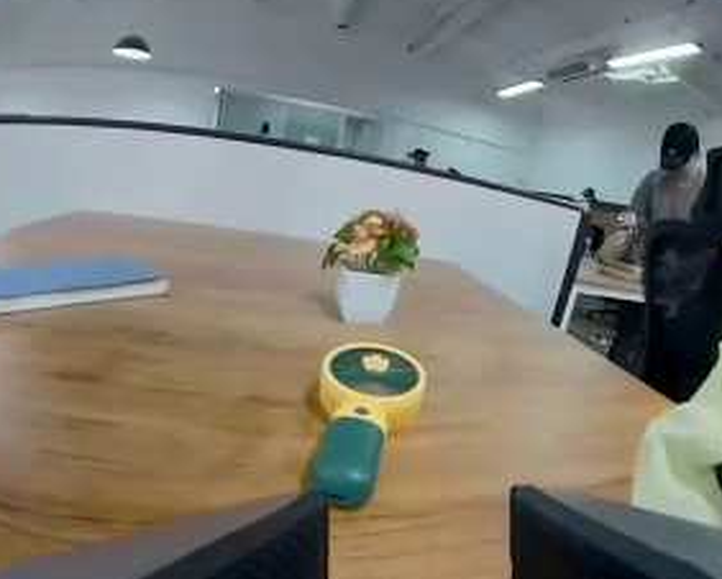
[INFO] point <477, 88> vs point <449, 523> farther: point <477, 88>
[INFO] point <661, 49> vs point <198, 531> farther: point <661, 49>
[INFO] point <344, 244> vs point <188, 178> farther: point <188, 178>
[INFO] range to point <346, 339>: 17.1 inches
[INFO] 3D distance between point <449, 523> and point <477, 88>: 261.7 inches
